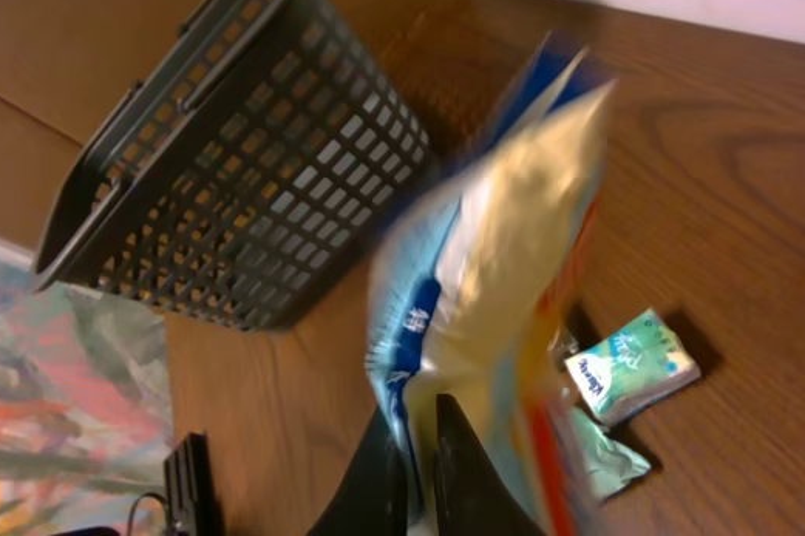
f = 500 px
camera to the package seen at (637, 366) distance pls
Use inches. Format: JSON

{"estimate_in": 13.0}

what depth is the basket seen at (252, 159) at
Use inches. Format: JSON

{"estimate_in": 18.9}

